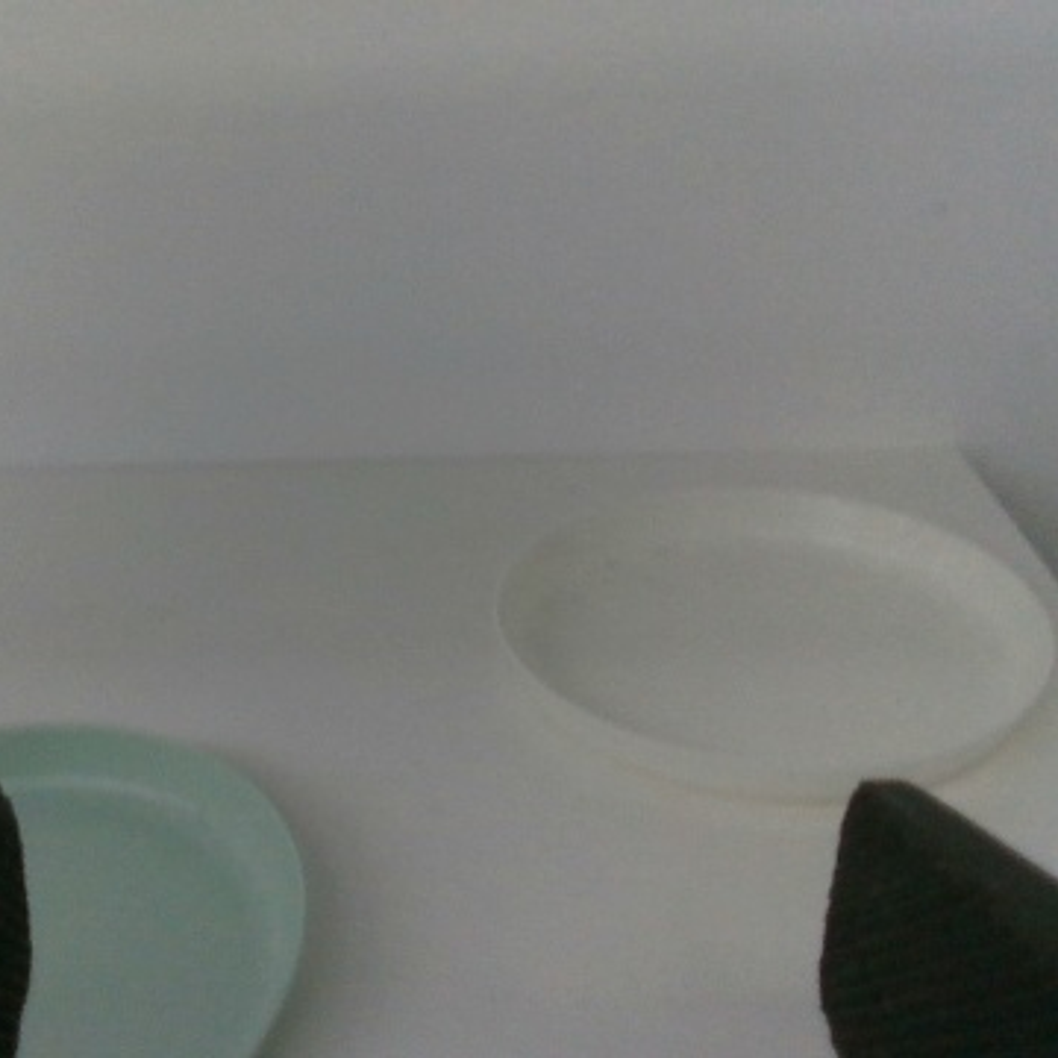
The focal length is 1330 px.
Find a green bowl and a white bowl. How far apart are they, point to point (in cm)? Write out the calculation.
Green bowl: at (139, 900), depth ≈ 38.5 cm
White bowl: at (774, 636), depth ≈ 49.7 cm
Offset across the image ≈ 22.8 cm
Depth offset = 49.7 − 38.5 = 11.2 cm
Straight-line distance = √(offset across the image² + depth offset²) = √(22.8² + 11.2²) = 25.4 cm
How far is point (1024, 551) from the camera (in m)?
0.547
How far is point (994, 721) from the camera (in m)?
0.433
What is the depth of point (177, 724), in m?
0.465
